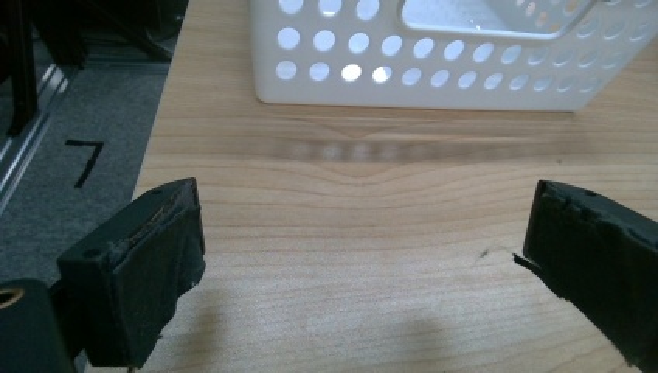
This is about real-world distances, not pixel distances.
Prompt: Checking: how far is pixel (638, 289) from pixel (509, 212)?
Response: 89 mm

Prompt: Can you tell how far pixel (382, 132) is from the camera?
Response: 168 mm

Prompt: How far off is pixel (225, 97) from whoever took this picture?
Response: 167 mm

